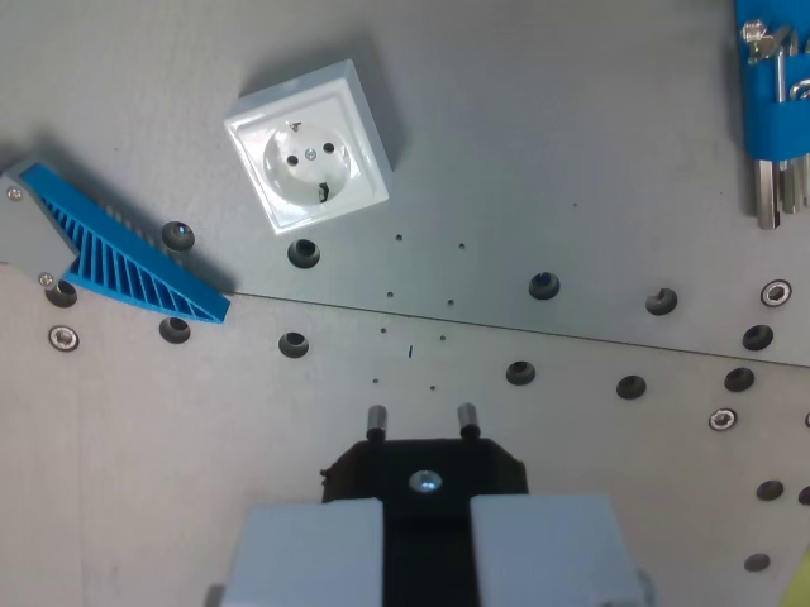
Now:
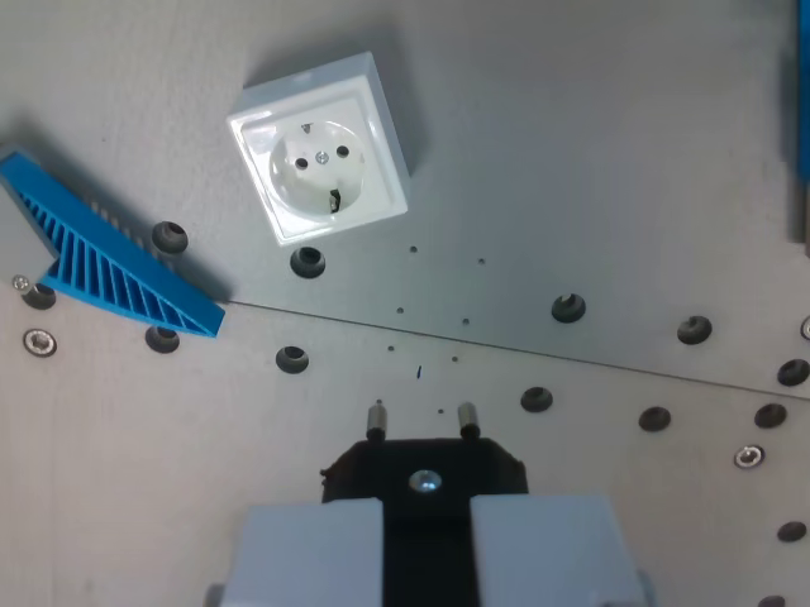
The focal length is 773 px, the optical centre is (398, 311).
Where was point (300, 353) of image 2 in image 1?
[301, 339]
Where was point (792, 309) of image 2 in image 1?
[751, 278]
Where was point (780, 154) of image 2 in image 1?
[727, 135]
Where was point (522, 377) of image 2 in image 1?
[505, 352]
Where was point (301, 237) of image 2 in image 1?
[295, 226]
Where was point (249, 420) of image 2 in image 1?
[257, 403]
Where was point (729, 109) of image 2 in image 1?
[677, 96]
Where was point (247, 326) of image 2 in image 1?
[251, 315]
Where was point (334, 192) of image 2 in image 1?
[323, 185]
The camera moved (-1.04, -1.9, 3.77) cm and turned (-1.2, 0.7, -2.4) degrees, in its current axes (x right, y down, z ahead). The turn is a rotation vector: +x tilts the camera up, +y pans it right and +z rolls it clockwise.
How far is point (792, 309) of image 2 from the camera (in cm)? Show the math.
In image 1: (751, 278)
Lens distortion: small
Without the rotation = (751, 278) rotated by (1.2, -0.7, 2.4) degrees = (741, 277)
Disparity in x = 741 - 792 = -51 px
Pixels from centre = 741 - 398 = 343 px
Depth = (focal length · move right - pixels from centre · move ahead) / disparity = (773 · (-1.04) - 343 · 3.77) / (-51) = (-803.92 - 1293.11) / (-51) = -2097.03 / (-51) = 41.1 cm
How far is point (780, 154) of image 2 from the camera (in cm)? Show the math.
In image 1: (727, 135)
Lens distortion: small
Without the rotation = (727, 135) rotated by (1.2, -0.7, 2.4) degrees = (725, 133)
Disparity in x = 725 - 780 = -55 px
Pixels from centre = 725 - 398 = 327 px
Depth = (focal length · move right - pixels from centre · move ahead) / disparity = (773 · (-1.04) - 327 · 3.77) / (-55) = (-803.92 - 1232.79) / (-55) = -2036.71 / (-55) = 37.0 cm
